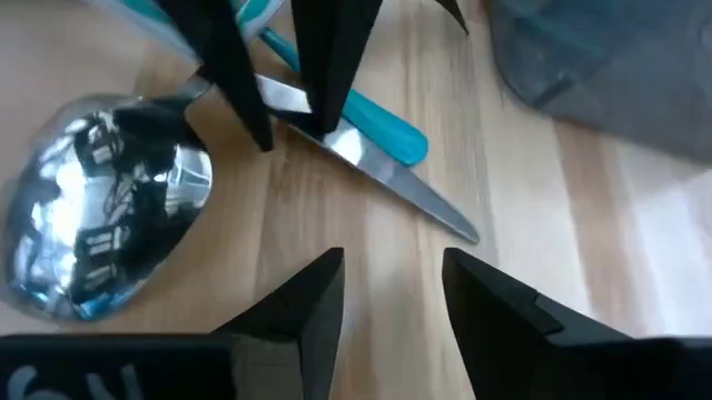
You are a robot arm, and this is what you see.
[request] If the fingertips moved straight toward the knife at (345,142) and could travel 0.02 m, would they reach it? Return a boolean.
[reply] False
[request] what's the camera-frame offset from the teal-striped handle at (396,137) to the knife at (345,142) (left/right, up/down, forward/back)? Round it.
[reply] Left 0.02 m, down 0.00 m, back 0.01 m
